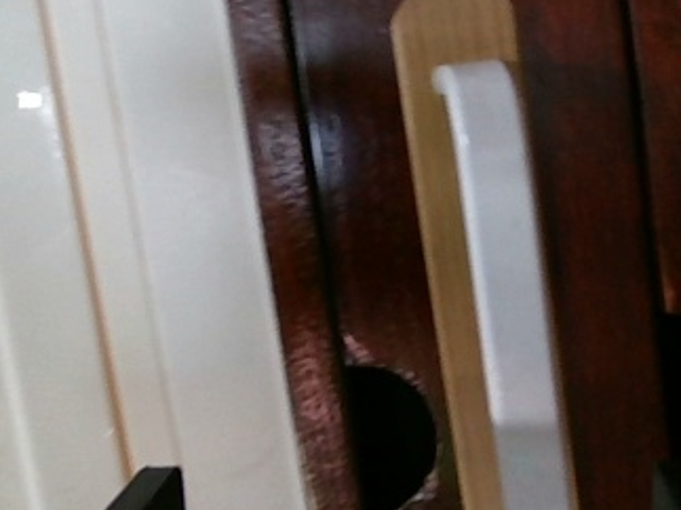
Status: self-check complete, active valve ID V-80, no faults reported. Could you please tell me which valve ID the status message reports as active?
The active valve ID is V-80.
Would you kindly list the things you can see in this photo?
I can see white panels, dark brown wood, a pale wood strip, a white handle, a round dark hole and a small black shape at the bottom edge.
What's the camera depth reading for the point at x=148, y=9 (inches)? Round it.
8 inches, roughly.
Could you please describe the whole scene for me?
This is a slightly blurry, tilted close-up of glossy white panelling beside dark reddish-brown wood. A white handle is set against a pale wood strip, and there is a round dark hole in the dark wood. A small black shape pokes in at the bottom edge.
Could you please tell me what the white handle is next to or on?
The white handle is on a pale wood strip.
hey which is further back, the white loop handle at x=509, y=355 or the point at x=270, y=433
The point at x=270, y=433, by depth.
